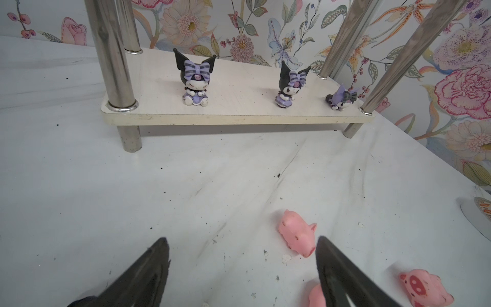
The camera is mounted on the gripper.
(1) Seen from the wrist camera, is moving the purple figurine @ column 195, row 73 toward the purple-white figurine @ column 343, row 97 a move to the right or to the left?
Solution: right
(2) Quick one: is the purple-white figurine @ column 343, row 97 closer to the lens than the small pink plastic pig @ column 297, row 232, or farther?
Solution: farther
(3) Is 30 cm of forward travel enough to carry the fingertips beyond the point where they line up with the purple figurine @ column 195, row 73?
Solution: Yes.
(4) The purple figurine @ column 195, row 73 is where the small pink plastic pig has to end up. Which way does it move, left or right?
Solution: left
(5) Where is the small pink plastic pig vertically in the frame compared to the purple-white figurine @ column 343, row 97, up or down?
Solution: down
